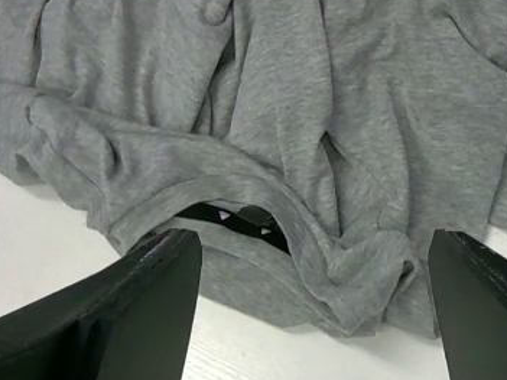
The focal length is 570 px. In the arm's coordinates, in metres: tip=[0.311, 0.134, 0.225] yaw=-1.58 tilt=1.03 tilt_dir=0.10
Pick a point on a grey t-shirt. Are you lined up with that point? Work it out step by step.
Grey t-shirt: at (344, 31)
Spot straight below the gripper: (379, 249)
Error right in the image ≈ -0.018 m
Error up in the image ≈ 0.133 m
Image right, in the arm's axes = (cos(yaw), sin(yaw)) = (cos(-1.58), sin(-1.58)) = (-0.009, -1.000)
Image up, in the arm's axes = (-sin(yaw), cos(yaw)) = (1.000, -0.009)
Move = error right · image right + error up · image up = -0.018 · (-0.009, -1.000) + 0.133 · (1.000, -0.009) = (0.133, 0.017) m
New position = tip + move = (0.311, 0.134) + (0.133, 0.017) = (0.444, 0.151) m
Distance to move = √(0.133² + 0.017²) = 0.134 m
Lined up (within 0.02 m)? 0.134 ≥ 0.02, so no
